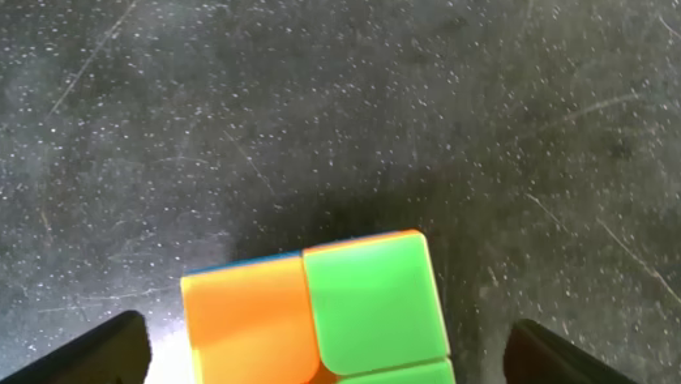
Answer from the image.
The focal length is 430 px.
Question: Find the distance between the cube @ [318, 332] and the camera. Tell me briefly.
Answer: The scene depth at the cube @ [318, 332] is 8.3 centimeters.

Question: Roughly how far is pixel [435, 119] from the cube @ [318, 332] in the actual scene? Tell me briefly.
Answer: The distance from pixel [435, 119] to the cube @ [318, 332] is 8.3 centimeters.

Question: Let me know the depth of pixel [523, 272]. Tell me briefly.
Answer: The camera is separated from pixel [523, 272] by 13.3 centimeters.

Question: Does pixel [236, 8] lie farther from the camera than pixel [517, 371]?
Answer: Yes

